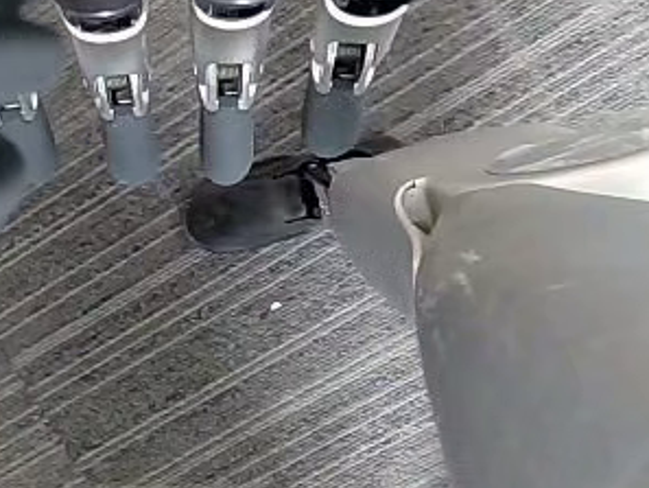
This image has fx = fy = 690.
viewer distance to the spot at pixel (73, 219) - 54.9 cm.
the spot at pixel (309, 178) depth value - 56.1 cm.
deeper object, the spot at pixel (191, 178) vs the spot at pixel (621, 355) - The spot at pixel (191, 178).
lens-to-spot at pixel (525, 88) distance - 61.4 cm.
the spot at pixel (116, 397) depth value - 58.1 cm.
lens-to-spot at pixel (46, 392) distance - 57.3 cm.
